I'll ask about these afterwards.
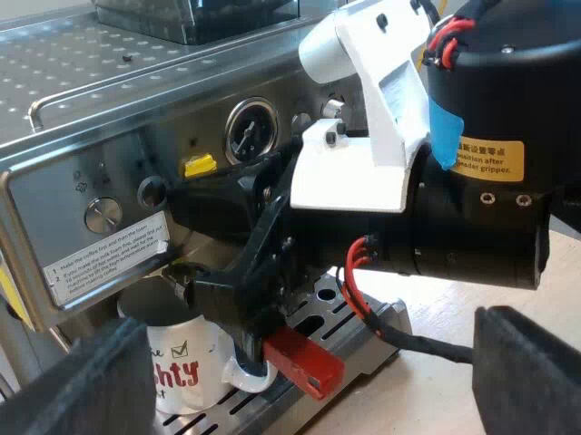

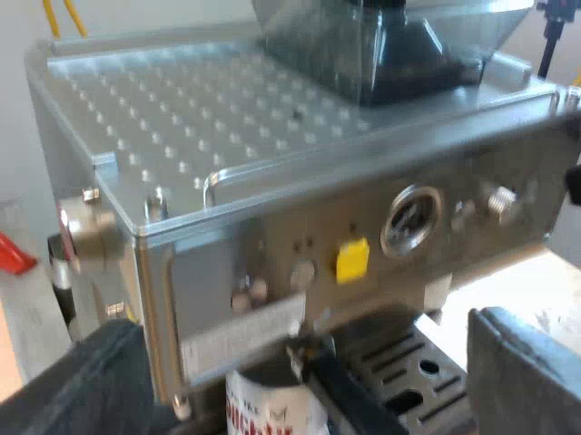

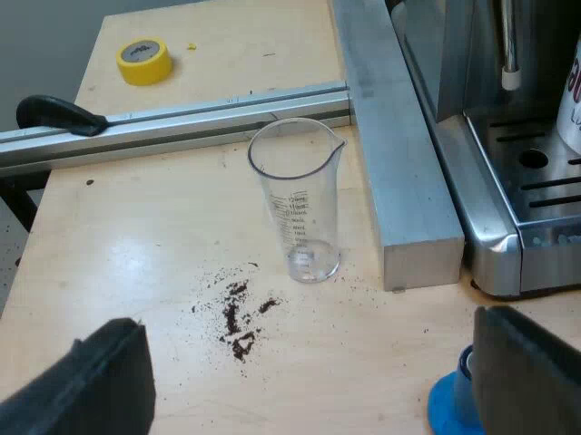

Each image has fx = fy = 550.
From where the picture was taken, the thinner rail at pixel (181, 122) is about fifty centimetres away.
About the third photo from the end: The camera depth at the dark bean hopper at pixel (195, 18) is thirty-five centimetres.
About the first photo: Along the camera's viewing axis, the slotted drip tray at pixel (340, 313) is fifty-three centimetres out.
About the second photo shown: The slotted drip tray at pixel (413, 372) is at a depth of fifty-two centimetres.
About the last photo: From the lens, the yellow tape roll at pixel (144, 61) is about fifty-eight centimetres away.
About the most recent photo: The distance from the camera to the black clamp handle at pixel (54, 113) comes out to fifty centimetres.
